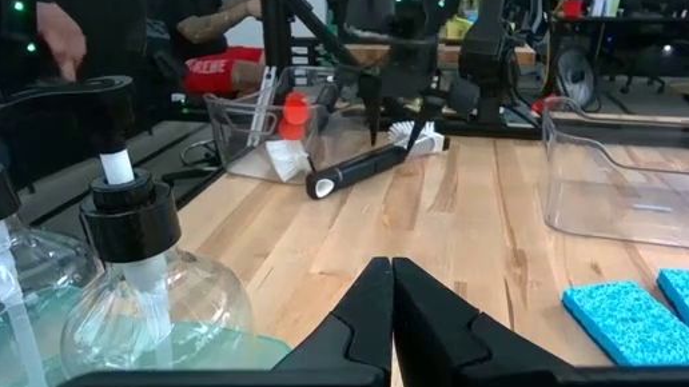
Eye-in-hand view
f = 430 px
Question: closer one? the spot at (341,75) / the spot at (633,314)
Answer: spot at (633,314)

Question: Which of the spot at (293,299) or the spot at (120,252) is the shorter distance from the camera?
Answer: spot at (120,252)

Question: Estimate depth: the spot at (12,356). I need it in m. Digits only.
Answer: 0.202

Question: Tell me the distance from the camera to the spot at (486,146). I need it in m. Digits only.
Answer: 0.682

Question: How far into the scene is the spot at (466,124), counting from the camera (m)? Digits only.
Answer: 0.736

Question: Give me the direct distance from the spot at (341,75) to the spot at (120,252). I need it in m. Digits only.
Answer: 0.515

